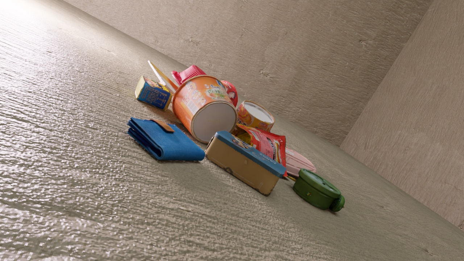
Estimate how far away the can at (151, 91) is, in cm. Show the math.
Edges: (136, 86), (170, 101)
Real span ≈ 10.3 cm
Apparent span = sqrt((170 - 136)^2 + (101 - 86)^2) = 37 px
Focal length ≈ 330 px
Depth = focal length * real span / apparent span = 330 * 10.3 / 37 = 91.9 cm
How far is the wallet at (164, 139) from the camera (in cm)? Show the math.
Edges: (129, 135), (202, 149)
Real span ≈ 14.0 cm
Apparent span = sqrt((202 - 129)^2 + (149 - 135)^2) = 74 px
Depth = focal length * real span / apparent span = 330 * 14.0 / 74 = 62.4 cm
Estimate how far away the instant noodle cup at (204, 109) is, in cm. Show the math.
Edges: (199, 75), (230, 132)
Real span ≈ 16.0 cm
Apparent span = sqrt((230 - 199)^2 + (132 - 75)^2) = 65 px
Depth = focal length * real span / apparent span = 330 * 16.0 / 65 = 81.2 cm
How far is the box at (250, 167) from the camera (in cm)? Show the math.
Edges: (210, 140), (276, 182)
Real span ≈ 17.0 cm
Apparent span = sqrt((276 - 210)^2 + (182 - 140)^2) = 78 px
Depth = focal length * real span / apparent span = 330 * 17.0 / 78 = 71.9 cm
